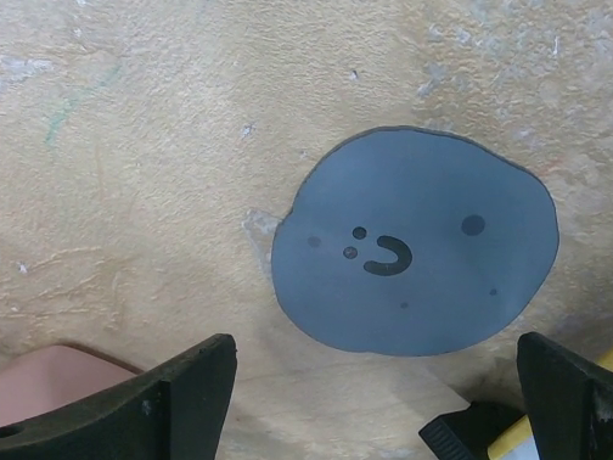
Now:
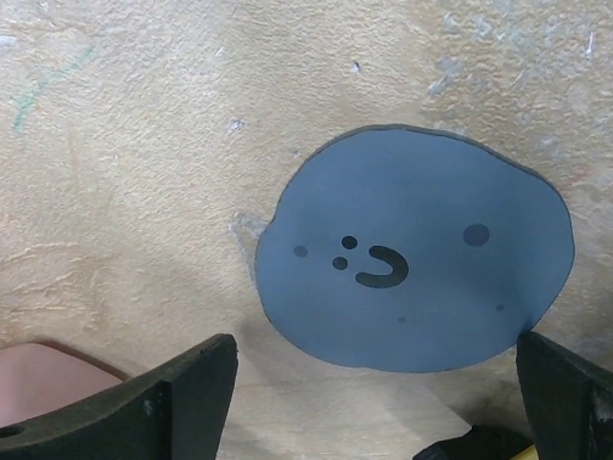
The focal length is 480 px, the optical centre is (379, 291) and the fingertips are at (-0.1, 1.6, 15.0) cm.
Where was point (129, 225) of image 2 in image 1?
[149, 227]
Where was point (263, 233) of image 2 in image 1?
[278, 227]
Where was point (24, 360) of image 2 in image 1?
[50, 363]
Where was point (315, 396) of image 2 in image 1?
[324, 383]
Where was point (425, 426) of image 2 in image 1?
[427, 406]
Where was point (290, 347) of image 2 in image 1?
[300, 336]
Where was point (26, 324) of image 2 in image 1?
[49, 328]
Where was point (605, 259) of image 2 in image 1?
[582, 237]
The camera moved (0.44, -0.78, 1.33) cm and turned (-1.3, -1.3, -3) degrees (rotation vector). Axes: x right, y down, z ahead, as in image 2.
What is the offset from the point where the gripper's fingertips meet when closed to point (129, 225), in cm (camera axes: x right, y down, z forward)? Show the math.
In image 1: (149, 227)
Lens distortion: small
Without the rotation = (149, 227) rotated by (1.3, 1.3, 3) degrees = (165, 205)
Parallax in x = 165 − 129 = 36 px
Pixels from centre = 165 − 379 = -214 px
Depth = (focal length × move right − pixels from centre × move ahead) / parallax = (480 × 0.44 − (-214) × 1.33) / 36 = (211.2 − (-284.62)) / 36 = 495.82 / 36 = 13.8 cm
Right of the camera = (x − centre x) × depth / focal length = (129 − 379) × 13.8 / 480 = -7.2 cm
Down from the camera = (y − centre y) × depth / focal length = (225 − 291) × 13.8 / 480 = -1.9 cm
Offset = (right, down, depth) − fingertips = (-7.2, -1.9, 13.8) − (-0.1, 1.6, 15.0) = (-7.1, -3.5, -1.2) cm
Between the fingers? no
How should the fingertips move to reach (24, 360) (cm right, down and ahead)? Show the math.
In image 1: (50, 363)
Lens distortion: small
Without the rotation = (50, 363) rotated by (1.3, 1.3, 3) degrees = (64, 334)
Parallax in x = 64 − 24 = 40 px
Pixels from centre = 64 − 379 = -315 px
Depth = (focal length × move right − pixels from centre × move ahead) / parallax = (480 × 0.44 − (-315) × 1.33) / 40 = (211.2 − (-418.95)) / 40 = 630.15 / 40 = 15.8 cm
Right of the camera ≈ -11.9 cm
Down from the camera ≈ 2.3 cm
Offset = (right, down, depth) − fingertips = (-11.9, 2.3, 15.8) − (-0.1, 1.6, 15.0) = (-11.8, 0.7, 0.8) cm
Between the fingers? no
